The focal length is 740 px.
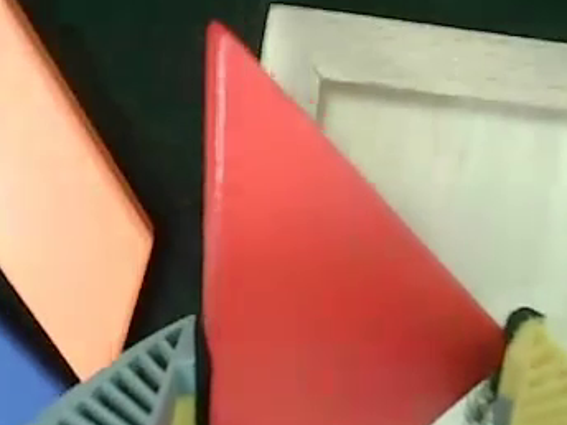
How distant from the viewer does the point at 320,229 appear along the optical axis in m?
0.119

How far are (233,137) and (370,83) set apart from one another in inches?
1.27

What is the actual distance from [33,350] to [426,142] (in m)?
0.082

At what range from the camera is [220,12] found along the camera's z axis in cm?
12.8

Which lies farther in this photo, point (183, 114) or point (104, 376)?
point (183, 114)

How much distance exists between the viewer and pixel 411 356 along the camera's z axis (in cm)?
13.0

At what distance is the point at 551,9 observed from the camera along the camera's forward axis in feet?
0.436

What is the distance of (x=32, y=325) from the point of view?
0.456ft

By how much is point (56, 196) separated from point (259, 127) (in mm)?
39

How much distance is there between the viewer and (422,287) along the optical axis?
126 millimetres

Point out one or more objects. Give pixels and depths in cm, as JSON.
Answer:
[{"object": "tray", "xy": [534, 63], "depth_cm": 13.3}, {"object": "red triangle", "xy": [304, 318], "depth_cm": 12.4}]

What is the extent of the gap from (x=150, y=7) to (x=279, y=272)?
0.050 metres

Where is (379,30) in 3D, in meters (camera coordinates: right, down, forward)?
(0.016, -0.031, 0.129)

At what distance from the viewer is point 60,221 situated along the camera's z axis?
12.7cm

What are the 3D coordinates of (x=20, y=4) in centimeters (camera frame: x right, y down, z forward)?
(-4.4, -3.5, 12.5)

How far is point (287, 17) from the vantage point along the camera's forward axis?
5.00 inches
